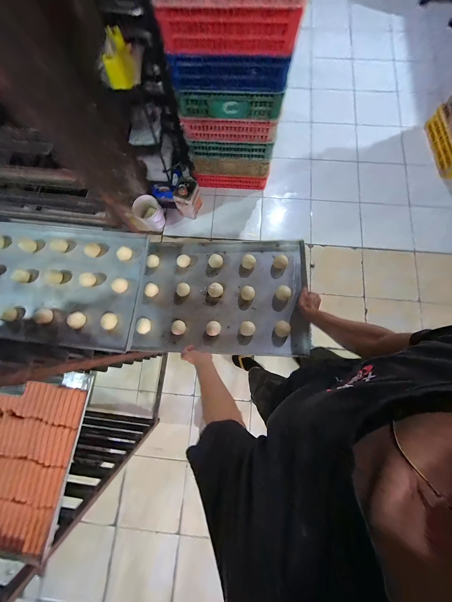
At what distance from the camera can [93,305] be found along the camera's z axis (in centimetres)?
72.7

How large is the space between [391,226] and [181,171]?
1.931 m

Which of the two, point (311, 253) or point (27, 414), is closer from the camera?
point (27, 414)

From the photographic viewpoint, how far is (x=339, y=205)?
5.578 feet

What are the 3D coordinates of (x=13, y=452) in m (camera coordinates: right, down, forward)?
(-0.598, 0.426, 0.544)

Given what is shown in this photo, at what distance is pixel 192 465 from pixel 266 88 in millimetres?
1550

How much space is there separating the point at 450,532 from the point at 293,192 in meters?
1.963

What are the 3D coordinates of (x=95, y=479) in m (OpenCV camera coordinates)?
(-0.508, 0.697, 0.757)

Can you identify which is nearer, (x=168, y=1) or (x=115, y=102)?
(x=168, y=1)

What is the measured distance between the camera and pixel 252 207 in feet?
5.070

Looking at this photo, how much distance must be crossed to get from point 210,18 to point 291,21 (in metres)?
0.337

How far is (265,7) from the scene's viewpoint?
2.483 feet

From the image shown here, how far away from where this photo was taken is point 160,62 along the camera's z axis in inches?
41.91

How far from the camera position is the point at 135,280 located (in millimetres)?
770

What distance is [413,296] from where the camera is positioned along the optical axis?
1.567 meters

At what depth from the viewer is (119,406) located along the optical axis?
1360mm

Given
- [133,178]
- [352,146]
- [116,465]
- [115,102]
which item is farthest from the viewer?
[352,146]

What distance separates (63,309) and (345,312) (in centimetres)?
171.7

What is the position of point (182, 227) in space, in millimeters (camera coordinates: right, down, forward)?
(-371, -628, 1645)

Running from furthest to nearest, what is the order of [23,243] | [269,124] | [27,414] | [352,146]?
[352,146] > [269,124] > [23,243] > [27,414]

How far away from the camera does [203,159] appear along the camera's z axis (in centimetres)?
143.0

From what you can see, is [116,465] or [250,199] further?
[250,199]

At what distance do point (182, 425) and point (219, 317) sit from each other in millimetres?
1031
